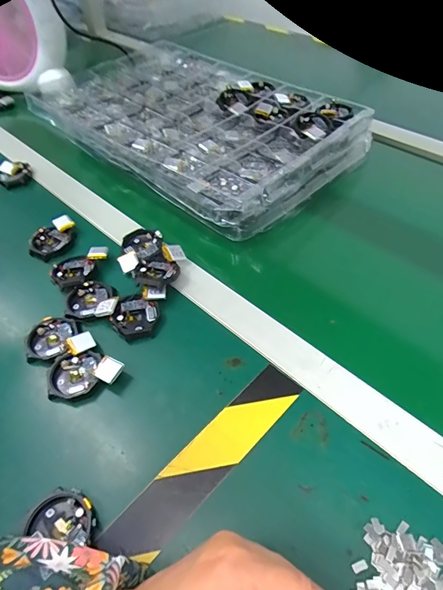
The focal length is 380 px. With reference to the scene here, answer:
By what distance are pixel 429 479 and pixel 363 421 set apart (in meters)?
0.059

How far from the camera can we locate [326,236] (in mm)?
620

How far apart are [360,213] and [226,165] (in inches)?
10.81

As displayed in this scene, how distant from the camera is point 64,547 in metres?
0.243

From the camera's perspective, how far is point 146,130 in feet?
1.849

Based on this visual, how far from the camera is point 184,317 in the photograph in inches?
15.57

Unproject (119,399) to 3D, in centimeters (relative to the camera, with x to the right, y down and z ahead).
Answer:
(-9.5, 9.7, 34.8)

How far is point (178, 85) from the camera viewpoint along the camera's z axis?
70.2 cm

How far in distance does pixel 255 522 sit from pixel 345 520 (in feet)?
0.212

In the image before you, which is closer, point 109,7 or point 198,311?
point 198,311

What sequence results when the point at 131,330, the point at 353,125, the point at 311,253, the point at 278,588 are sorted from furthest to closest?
the point at 311,253
the point at 353,125
the point at 131,330
the point at 278,588

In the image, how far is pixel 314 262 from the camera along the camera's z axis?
62.0 centimetres

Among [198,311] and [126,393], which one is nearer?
[126,393]

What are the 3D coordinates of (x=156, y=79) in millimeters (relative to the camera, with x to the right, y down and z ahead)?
(-122, -407, 707)

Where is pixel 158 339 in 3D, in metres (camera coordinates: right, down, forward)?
(-0.064, 0.045, 0.383)

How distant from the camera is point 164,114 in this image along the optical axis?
0.605 metres

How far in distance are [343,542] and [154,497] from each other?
0.140m

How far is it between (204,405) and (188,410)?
0.015m

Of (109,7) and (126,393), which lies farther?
(109,7)

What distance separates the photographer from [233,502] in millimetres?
284

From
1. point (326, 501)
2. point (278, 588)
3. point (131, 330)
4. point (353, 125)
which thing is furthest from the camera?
point (353, 125)

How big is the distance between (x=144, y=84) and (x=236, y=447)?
2.201ft

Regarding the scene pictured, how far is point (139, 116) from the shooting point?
0.608 meters
